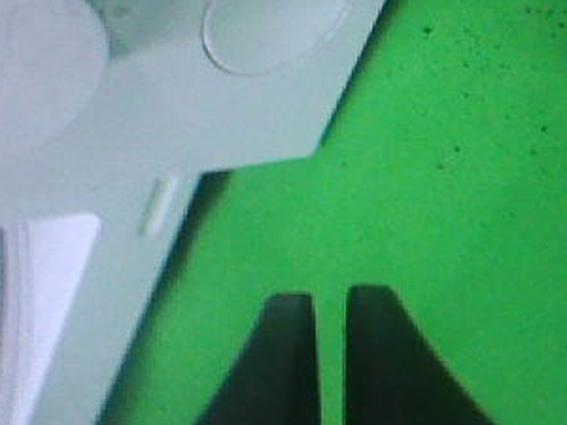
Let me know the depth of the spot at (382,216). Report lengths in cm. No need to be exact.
Maybe 22 centimeters.

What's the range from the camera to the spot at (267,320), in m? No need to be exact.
Estimated at 0.11 meters.

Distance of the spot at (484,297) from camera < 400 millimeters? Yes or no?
Yes.

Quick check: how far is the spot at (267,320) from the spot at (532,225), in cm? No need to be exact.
It comes to 10 centimeters.

